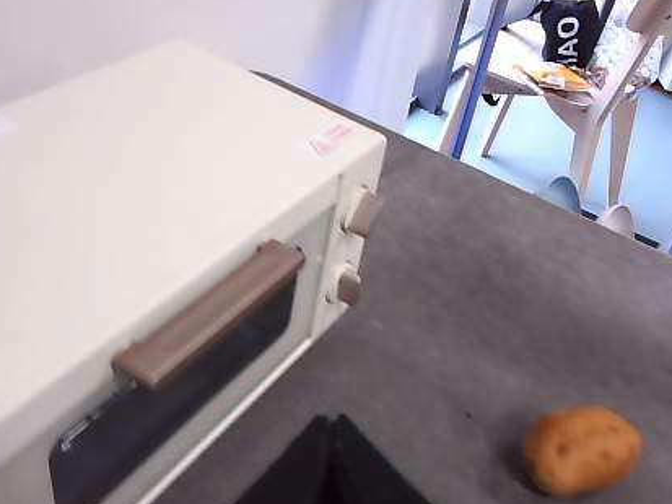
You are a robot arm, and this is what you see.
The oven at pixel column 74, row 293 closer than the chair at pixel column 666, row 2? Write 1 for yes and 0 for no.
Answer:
1
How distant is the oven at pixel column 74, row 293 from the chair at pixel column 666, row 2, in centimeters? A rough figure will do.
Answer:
162 cm
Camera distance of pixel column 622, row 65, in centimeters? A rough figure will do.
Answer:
180 cm
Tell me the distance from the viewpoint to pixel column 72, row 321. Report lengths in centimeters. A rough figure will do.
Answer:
36 cm
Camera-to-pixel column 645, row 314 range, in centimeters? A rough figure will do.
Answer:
76 cm
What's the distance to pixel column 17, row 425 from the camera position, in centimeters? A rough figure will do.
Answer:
33 cm
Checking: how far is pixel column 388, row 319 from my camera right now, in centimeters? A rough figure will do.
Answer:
70 cm
